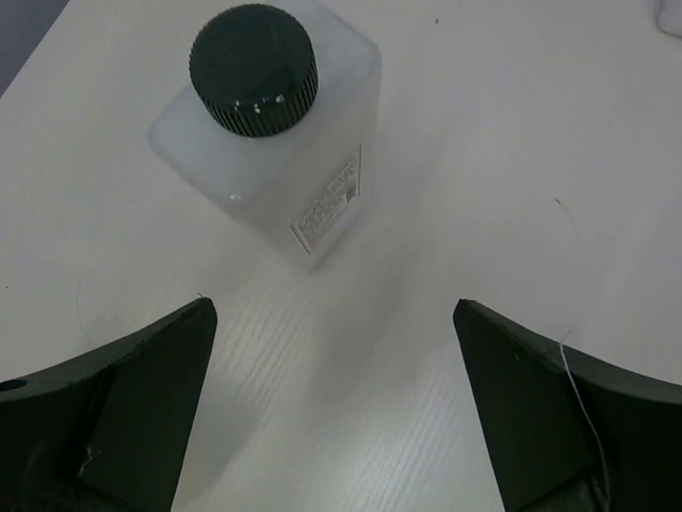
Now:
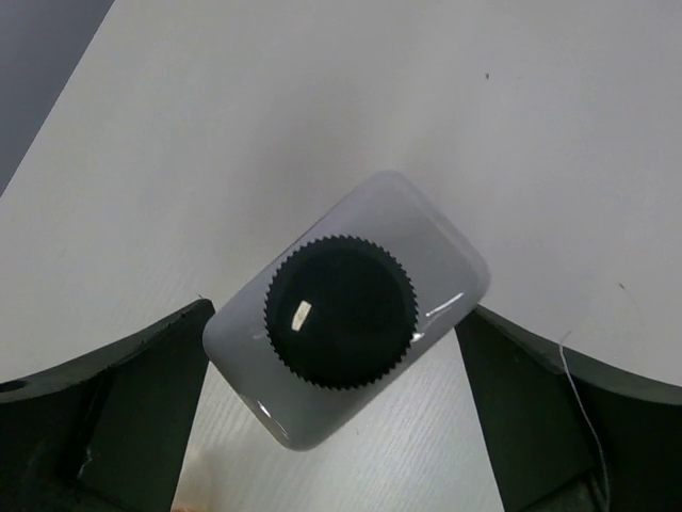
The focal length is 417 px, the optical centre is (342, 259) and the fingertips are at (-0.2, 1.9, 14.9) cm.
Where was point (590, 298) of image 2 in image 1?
[530, 212]
